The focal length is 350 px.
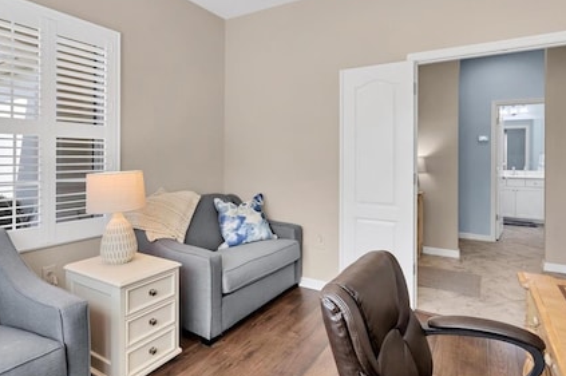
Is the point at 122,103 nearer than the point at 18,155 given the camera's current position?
No

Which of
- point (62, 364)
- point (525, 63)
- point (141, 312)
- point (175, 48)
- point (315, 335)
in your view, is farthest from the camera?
point (525, 63)

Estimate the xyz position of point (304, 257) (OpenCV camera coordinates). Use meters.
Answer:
(0.22, 0.68, 3.55)

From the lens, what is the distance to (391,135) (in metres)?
2.94

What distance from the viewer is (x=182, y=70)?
336 cm

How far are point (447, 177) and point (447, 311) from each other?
2.32 m

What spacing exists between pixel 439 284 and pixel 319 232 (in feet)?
4.57

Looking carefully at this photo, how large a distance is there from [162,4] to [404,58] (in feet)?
7.24

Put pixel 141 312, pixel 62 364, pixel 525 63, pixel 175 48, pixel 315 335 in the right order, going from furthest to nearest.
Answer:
pixel 525 63
pixel 175 48
pixel 315 335
pixel 141 312
pixel 62 364

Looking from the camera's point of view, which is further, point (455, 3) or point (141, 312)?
point (455, 3)

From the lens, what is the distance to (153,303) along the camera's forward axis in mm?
2161

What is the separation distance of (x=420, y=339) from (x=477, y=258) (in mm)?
3879

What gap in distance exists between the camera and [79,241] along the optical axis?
2.60 m

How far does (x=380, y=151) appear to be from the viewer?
3004mm

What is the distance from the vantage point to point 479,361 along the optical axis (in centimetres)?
230

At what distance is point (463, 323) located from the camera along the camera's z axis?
4.30ft

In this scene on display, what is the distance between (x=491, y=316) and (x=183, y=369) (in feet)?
7.81

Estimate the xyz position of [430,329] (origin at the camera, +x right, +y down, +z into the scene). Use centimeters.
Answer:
(55, 53, 134)

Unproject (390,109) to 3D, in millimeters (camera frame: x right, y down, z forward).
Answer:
(915, -678, 2934)

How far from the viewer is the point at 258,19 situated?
3.64m

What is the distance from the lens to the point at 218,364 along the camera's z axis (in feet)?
7.55

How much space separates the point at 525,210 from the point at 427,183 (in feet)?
11.7

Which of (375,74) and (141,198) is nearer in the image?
(141,198)
